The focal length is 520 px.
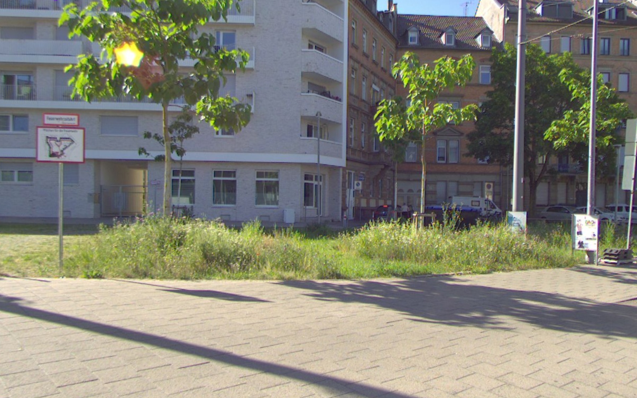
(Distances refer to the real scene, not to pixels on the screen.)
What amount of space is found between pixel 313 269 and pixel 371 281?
3.87ft

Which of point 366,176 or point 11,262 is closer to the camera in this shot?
point 11,262

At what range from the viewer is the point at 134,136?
3400 centimetres

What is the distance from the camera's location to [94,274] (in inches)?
338

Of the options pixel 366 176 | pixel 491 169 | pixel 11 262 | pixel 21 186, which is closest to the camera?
pixel 11 262

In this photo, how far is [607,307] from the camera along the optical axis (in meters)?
7.52

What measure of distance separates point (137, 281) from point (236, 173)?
26988 millimetres

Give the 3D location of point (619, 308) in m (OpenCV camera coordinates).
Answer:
(4.31, 1.51, 7.45)

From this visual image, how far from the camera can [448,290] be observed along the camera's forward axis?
8277 mm

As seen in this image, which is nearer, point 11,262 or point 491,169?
point 11,262

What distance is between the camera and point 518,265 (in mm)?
11488

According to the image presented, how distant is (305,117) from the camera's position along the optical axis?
116 ft

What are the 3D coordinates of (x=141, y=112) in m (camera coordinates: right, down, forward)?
(-11.42, -5.37, 34.04)

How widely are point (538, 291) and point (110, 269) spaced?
7314 millimetres

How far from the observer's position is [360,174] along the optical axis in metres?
40.9

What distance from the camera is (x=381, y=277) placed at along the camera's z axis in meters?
9.23

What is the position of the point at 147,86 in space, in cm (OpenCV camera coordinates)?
(-314, -198, 974)

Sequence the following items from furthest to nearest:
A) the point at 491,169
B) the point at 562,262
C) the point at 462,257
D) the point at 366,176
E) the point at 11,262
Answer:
the point at 491,169
the point at 366,176
the point at 562,262
the point at 462,257
the point at 11,262

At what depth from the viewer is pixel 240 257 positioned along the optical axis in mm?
10169

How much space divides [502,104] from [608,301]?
85.1 feet

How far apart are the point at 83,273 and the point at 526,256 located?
973 centimetres

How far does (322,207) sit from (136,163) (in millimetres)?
13600
